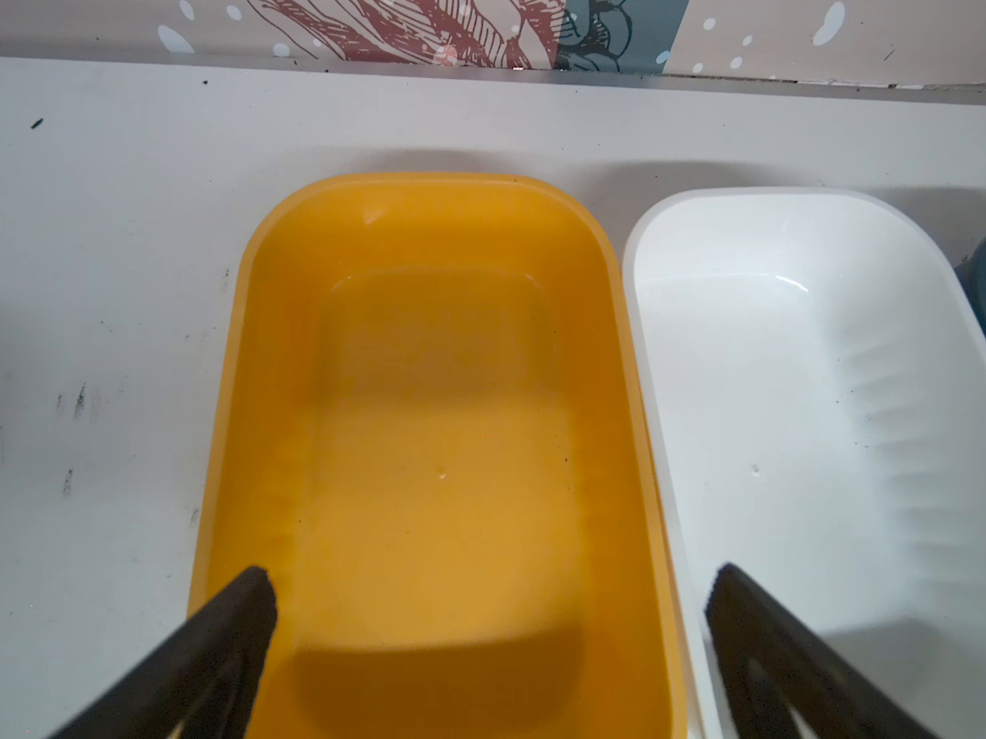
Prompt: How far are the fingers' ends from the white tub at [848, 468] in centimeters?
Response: 24.4 centimeters.

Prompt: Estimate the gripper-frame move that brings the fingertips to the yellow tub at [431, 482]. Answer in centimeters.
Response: 2.7 centimeters left; 7.6 centimeters down; 10.7 centimeters forward.

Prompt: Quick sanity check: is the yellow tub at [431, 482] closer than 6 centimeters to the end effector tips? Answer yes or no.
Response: No.

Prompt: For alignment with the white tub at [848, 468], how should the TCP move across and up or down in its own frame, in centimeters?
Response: 19.6 centimeters right; 8.3 centimeters down.

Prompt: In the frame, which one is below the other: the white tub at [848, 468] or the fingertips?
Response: The fingertips.

